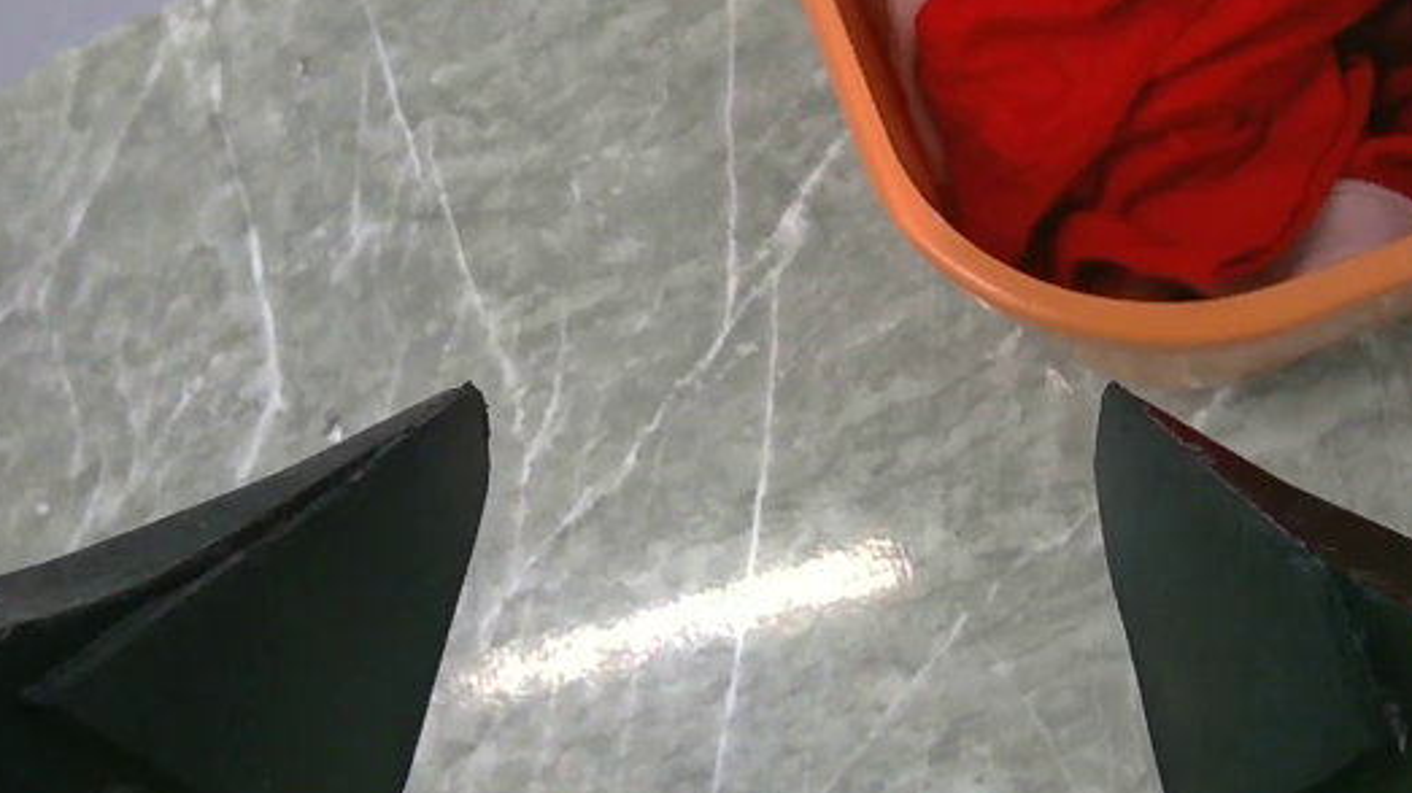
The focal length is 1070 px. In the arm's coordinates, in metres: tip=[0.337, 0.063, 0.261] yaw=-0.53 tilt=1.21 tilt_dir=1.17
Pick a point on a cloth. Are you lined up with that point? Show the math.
Cloth: at (1146, 98)
Going straight down, the gripper lands at: (1046, 550)
Gap right in the image ≈ 0.050 m
Gap up in the image ≈ 0.100 m
Image right, in the arm's axes = (cos(yaw), sin(yaw)) = (cos(-0.53), sin(-0.53)) = (0.863, -0.506)
Image up, in the arm's axes = (-sin(yaw), cos(yaw)) = (0.506, 0.863)
Move = gap right × image right + gap up × image up = 0.050 × (0.863, -0.506) + 0.100 × (0.506, 0.863) = (0.094, 0.061) m
New position = tip + move = (0.337, 0.063) + (0.094, 0.061) = (0.431, 0.124) m
Distance to move = √(0.094² + 0.061²) = 0.112 m
Lined up (within 0.02 m)? 0.112 ≥ 0.02, so no
